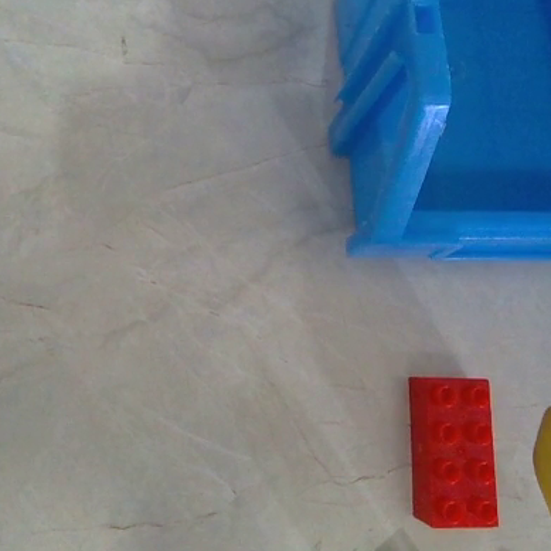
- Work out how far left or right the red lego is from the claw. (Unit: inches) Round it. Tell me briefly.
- Best guess: 4 in to the right.
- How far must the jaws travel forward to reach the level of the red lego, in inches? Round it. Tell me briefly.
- About 4 in.
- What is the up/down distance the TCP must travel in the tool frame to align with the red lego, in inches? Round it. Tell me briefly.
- 5 in down.
